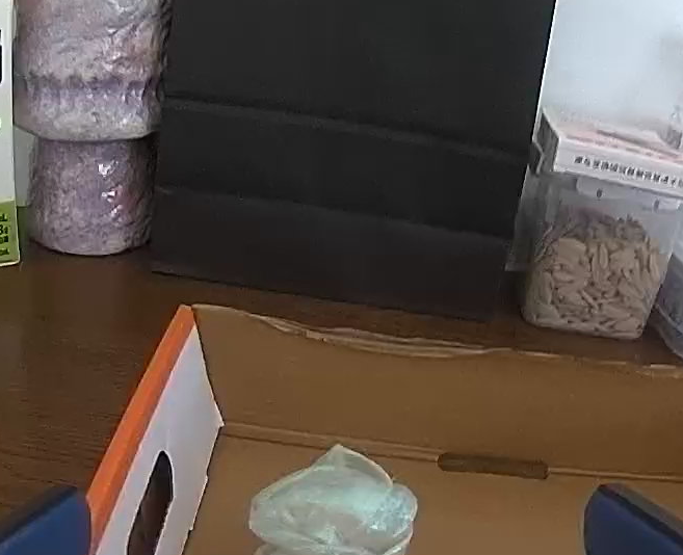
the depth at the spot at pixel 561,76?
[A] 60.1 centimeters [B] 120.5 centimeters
A

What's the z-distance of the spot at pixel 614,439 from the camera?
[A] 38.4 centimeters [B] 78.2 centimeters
A

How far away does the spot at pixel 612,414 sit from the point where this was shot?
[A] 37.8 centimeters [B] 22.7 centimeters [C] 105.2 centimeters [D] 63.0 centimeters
A

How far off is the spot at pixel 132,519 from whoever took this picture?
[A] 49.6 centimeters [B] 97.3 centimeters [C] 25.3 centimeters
C

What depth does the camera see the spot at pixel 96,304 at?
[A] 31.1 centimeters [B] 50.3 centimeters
B

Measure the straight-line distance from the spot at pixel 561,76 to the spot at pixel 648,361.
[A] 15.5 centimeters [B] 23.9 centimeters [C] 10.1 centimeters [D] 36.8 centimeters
B

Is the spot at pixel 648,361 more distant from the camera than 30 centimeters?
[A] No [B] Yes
B

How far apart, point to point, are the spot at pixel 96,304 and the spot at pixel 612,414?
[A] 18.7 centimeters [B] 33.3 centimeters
B

